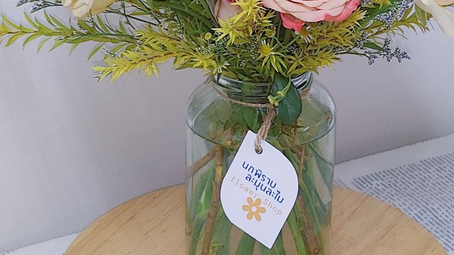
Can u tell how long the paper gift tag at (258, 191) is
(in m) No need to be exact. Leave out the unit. 0.08
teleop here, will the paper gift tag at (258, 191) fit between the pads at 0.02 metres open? Nope.
